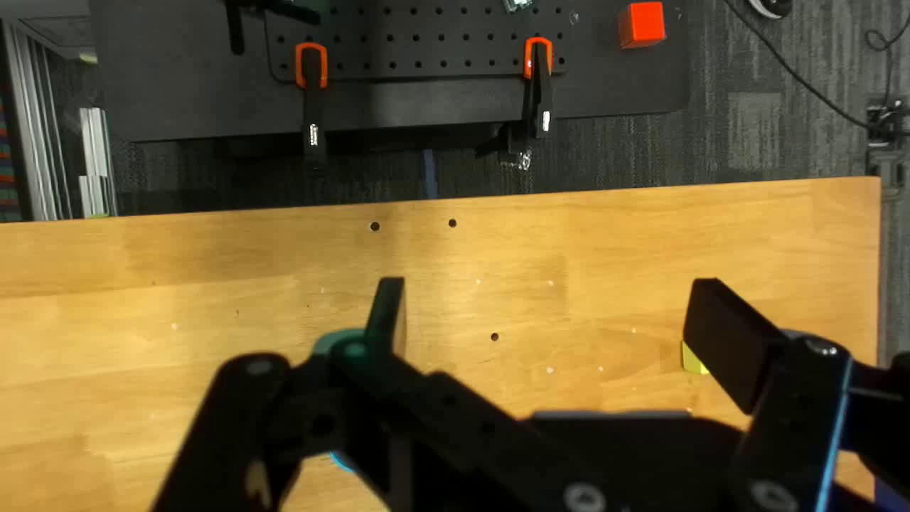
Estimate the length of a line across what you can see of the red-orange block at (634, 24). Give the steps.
Physical size ≈ 4.9 cm
Opposite edges: (619, 26), (664, 23)
Apparent size = √((664 − 619)² + (26 − 23)²) = 45 px
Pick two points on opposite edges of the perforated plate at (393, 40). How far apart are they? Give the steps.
Physical size ≈ 32.1 cm
Opposite edges: (269, 41), (569, 35)
Apparent size = √((569 − 269)² + (41 − 35)²) = 300 px
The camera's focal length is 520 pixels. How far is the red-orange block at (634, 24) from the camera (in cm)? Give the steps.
Distance = focal length × physical size / apparent size = 520 × 4.9 / 45 = 56.6 cm
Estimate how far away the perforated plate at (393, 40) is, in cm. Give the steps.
Distance = focal length × physical size / apparent size = 520 × 32.1 / 300 = 55.6 cm
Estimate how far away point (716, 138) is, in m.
1.630
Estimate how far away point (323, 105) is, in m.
0.526
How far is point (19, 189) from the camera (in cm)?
95.6
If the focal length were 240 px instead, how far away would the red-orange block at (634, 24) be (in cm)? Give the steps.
Distance = focal length × physical size / apparent size = 240 × 4.9 / 45 = 26.1 cm
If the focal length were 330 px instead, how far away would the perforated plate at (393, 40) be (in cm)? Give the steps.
Distance = focal length × physical size / apparent size = 330 × 32.1 / 300 = 35.3 cm
